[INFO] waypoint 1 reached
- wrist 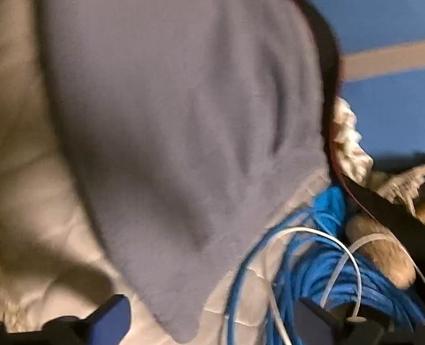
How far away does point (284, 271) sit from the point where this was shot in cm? 32.3
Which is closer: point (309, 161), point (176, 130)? point (176, 130)
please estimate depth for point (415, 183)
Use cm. 48.3
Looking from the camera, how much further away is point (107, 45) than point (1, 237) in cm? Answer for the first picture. 3.8
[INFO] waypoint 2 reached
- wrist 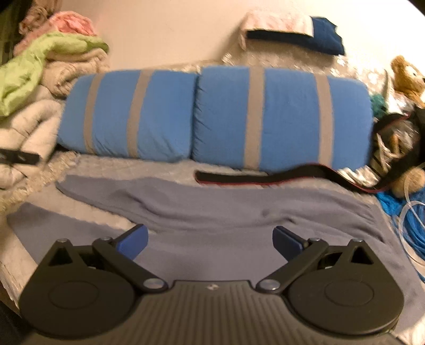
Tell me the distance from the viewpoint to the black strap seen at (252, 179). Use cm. 52.1
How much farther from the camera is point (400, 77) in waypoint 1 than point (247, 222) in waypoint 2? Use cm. 11.1
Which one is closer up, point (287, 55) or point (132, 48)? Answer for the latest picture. point (287, 55)
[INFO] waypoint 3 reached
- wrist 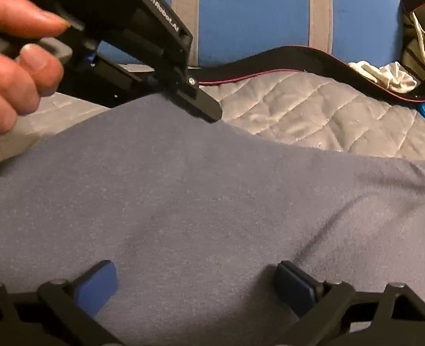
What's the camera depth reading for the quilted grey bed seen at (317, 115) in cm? 32.5
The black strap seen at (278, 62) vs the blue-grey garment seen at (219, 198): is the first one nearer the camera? No
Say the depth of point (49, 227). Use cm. 13.4
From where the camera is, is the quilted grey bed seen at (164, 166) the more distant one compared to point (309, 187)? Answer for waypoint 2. Yes
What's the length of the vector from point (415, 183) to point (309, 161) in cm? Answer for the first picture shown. 23.8
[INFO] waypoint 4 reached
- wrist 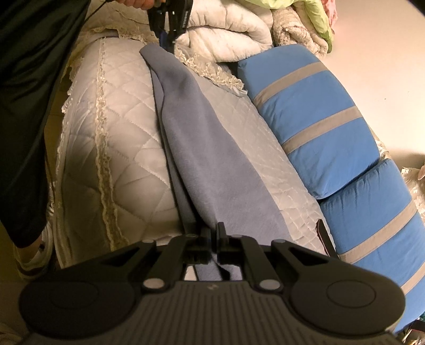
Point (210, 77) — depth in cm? 51.4
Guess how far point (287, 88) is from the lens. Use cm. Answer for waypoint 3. 36.6
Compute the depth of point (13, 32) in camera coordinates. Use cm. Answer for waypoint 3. 10.6
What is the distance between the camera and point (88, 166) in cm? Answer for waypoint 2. 61.7
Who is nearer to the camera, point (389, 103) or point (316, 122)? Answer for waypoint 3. point (316, 122)
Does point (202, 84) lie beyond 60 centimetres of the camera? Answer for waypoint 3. No
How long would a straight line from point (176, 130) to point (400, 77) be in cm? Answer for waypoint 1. 46.0
